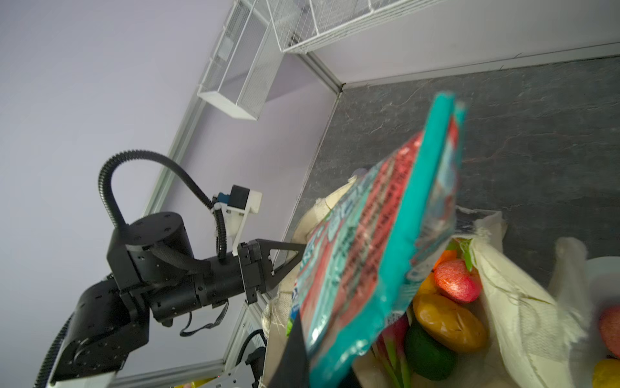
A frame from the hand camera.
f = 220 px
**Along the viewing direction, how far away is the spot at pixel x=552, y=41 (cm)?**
That's 38.3 cm.

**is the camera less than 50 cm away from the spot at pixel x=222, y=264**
Yep.

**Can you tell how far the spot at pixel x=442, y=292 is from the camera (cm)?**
Roughly 33.3 cm.

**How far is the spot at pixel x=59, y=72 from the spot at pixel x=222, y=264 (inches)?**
Estimated: 19.1 in.

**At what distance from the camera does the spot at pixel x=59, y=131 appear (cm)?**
About 42.7 cm.

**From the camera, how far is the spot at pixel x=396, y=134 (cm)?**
Somewhere near 56.1 cm.

